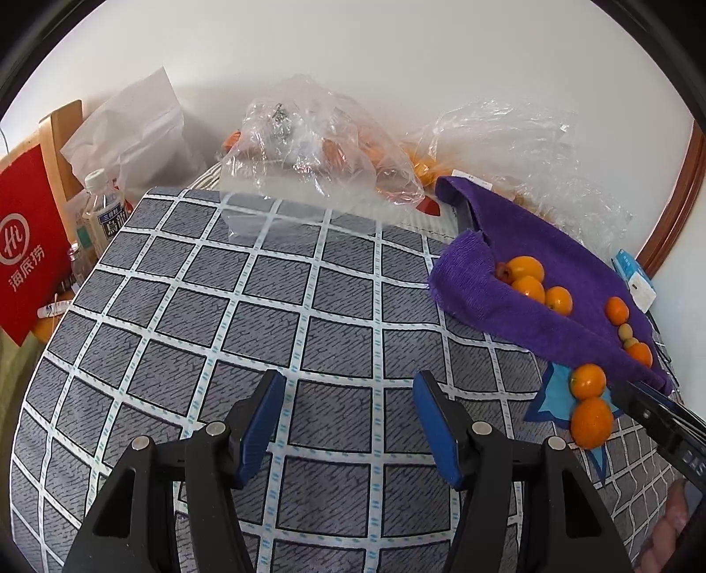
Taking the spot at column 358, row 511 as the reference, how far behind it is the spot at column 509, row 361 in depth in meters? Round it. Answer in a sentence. The spot at column 509, row 361 is farther from the camera than the spot at column 358, row 511 by 0.07 m.
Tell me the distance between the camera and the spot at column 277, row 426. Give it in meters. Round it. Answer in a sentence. The z-distance from the camera to the spot at column 277, row 426 is 0.11 m.
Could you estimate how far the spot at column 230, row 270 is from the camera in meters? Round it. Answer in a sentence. Judging by eye, the spot at column 230, row 270 is 0.16 m from the camera.
